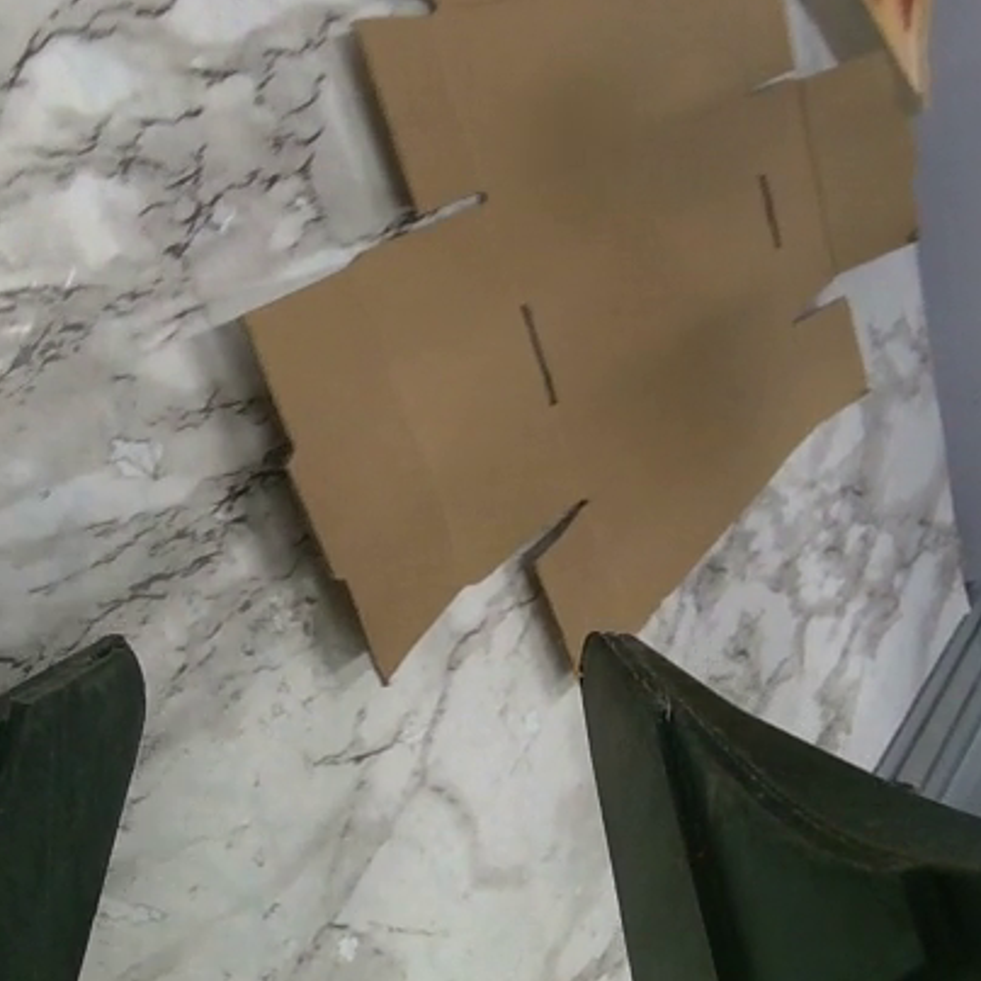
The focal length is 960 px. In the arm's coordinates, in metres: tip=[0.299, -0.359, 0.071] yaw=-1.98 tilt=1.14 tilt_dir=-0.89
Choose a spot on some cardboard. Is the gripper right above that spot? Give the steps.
Cardboard: at (596, 341)
Going straight down, the gripper lands at: (167, 644)
Gap right in the picture ≈ 0.147 m
Gap up in the picture ≈ 0.087 m
Picture right, in the arm's axes = (cos(yaw), sin(yaw)) = (cos(-1.98), sin(-1.98)) = (-0.398, -0.917)
Picture up, in the arm's axes = (-sin(yaw), cos(yaw)) = (0.917, -0.398)
Move = gap right × picture right + gap up × picture up = 0.147 × (-0.398, -0.917) + 0.087 × (0.917, -0.398) = (0.021, -0.169) m
Goal = tip + move = (0.299, -0.359) + (0.021, -0.169) = (0.320, -0.528) m
Distance to move = √(0.021² + (-0.169)²) = 0.170 m
Lined up (within 0.02 m)? 0.170 ≥ 0.02, so no
